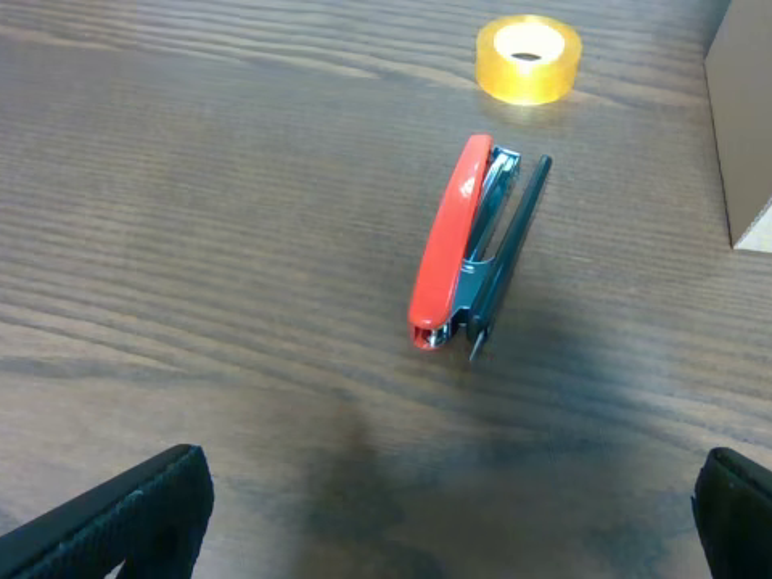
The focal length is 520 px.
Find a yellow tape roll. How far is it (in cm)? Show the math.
Location: (529, 45)
Endpoints: (476, 59), (578, 59)
Apparent size = 578 − 476 = 102 px
Physical size ≈ 5.2 cm
Distance = focal length × physical size ÷ apparent size = 520 × 5.2 ÷ 102 = 26.5 cm
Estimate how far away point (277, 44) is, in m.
0.302
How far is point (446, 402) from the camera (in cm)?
19.2
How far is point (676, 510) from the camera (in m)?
0.174
